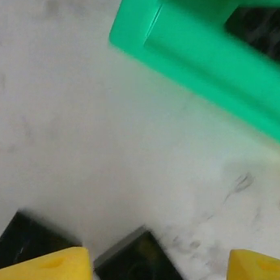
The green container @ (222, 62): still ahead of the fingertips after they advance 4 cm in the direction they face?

yep

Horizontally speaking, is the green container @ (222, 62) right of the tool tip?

yep

